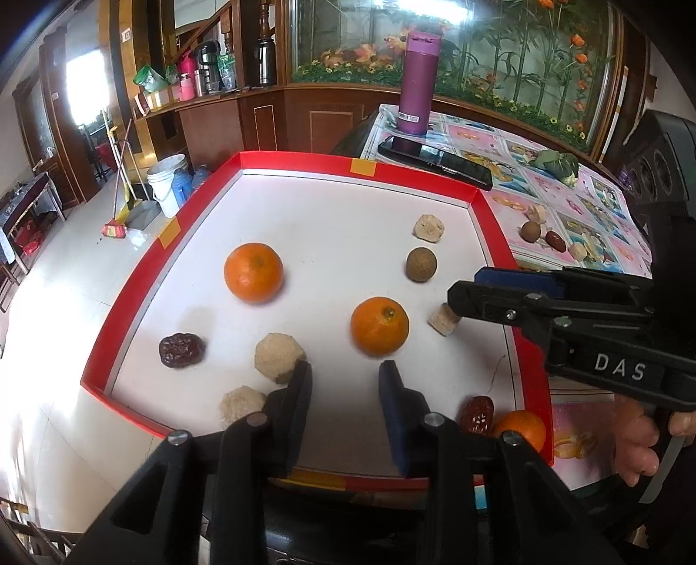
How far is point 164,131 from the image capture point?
4.192 feet

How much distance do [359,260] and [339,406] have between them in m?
0.104

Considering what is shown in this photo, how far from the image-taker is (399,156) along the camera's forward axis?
1.074ft

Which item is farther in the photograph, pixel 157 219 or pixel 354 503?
pixel 157 219

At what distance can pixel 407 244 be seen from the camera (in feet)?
0.682

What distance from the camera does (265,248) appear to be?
14.8 centimetres

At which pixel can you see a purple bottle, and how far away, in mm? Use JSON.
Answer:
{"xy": [419, 83], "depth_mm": 351}

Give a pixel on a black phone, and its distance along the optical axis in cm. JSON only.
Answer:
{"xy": [435, 162], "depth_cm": 31.8}

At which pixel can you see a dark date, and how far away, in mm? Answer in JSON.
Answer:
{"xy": [181, 350], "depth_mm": 121}

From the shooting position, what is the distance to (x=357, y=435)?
4.75 inches

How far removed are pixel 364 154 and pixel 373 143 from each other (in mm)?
54

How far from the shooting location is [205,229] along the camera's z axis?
199 mm

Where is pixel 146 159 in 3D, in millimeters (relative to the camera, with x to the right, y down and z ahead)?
(-1430, -1017, 1337)

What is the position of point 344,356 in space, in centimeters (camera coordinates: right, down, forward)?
(0.0, 3.1, 14.5)

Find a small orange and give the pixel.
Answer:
(521,430)

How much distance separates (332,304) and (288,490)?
0.111 metres

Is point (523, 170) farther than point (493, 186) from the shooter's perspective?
Yes

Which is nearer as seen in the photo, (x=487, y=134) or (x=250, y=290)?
(x=250, y=290)

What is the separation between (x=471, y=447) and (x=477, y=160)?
472 mm

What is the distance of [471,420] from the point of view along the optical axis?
0.117 meters

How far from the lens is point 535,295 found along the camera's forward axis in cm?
9.5

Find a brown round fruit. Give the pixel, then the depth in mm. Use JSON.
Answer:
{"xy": [421, 264], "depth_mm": 171}

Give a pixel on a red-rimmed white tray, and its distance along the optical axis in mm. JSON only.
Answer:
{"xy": [131, 300], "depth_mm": 133}
